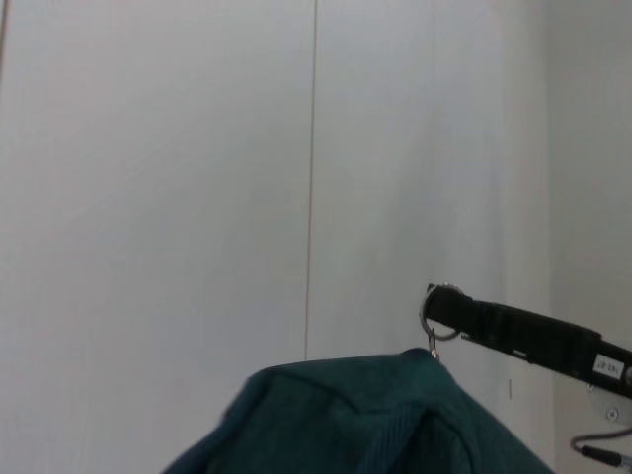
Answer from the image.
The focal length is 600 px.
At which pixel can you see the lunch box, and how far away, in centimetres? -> I can't tell, because I don't see any lunch box.
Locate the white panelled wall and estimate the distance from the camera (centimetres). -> x=197, y=197, 57.3 cm
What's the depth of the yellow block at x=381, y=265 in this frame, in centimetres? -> No yellow block in view, so I can't say.
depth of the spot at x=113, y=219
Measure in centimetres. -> Estimated at 49.5 cm.
